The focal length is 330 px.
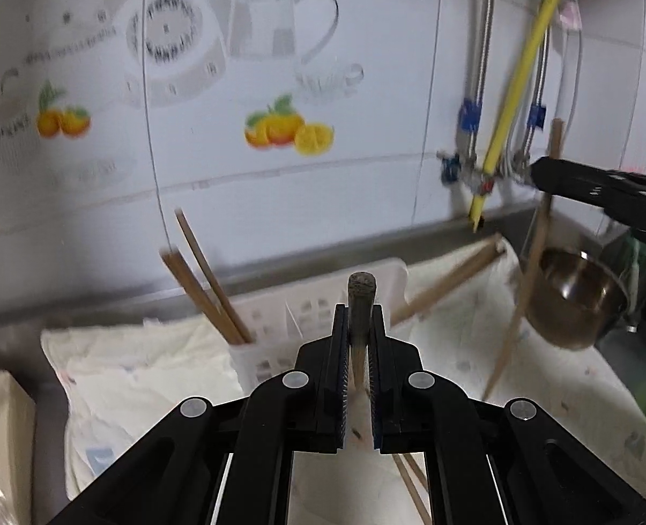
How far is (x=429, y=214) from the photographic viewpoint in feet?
1.564

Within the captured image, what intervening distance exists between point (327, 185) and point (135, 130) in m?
0.227

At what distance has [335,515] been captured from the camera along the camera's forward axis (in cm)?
25.3

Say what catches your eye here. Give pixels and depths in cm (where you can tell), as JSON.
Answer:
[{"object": "white cloth", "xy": [141, 383], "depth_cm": 35.0}, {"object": "brown wooden chopstick", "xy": [361, 292]}, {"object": "white slotted utensil basket", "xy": [297, 314], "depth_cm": 33.8}, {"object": "steel bowl", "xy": [575, 297]}, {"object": "yellow pipe", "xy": [544, 24], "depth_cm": 26.1}]

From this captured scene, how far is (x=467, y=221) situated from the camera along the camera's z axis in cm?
49.7

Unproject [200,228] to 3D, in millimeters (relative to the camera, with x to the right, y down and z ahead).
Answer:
(-138, -36, 352)

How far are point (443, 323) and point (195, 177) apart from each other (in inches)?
15.26

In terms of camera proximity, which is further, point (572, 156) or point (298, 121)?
point (572, 156)

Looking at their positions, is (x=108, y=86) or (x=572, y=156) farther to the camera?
(x=572, y=156)

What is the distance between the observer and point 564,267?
0.467 metres

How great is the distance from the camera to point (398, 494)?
0.267 meters

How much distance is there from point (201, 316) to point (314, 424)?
324 mm

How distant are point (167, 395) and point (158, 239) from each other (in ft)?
0.614

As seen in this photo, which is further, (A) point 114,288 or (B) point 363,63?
(A) point 114,288

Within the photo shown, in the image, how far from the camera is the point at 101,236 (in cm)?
30.6

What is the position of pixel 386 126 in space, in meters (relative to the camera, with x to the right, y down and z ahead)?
(0.075, -0.163, 0.368)

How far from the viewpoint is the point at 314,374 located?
94mm

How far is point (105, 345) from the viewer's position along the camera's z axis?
31.9 centimetres
